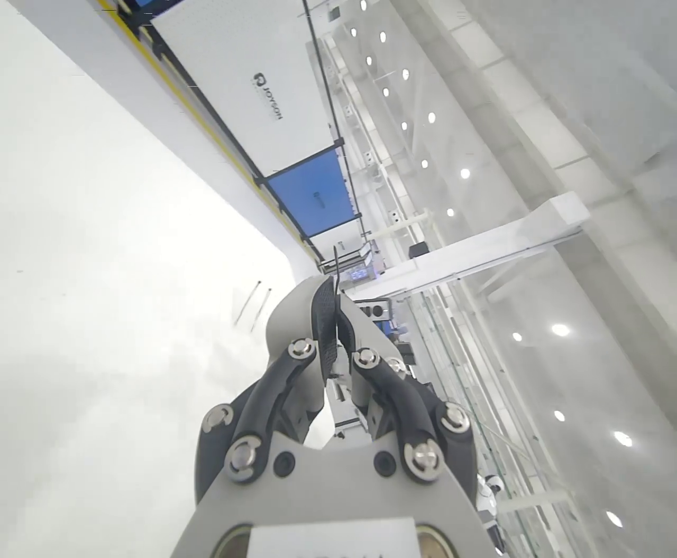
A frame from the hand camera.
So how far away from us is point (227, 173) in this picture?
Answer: Looks like 190.1 cm.
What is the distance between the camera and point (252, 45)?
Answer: It's about 154.9 cm away.
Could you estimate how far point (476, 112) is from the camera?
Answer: Approximately 405.2 cm.
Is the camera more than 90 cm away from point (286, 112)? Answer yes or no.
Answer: Yes.
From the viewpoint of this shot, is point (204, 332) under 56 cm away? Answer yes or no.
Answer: Yes.
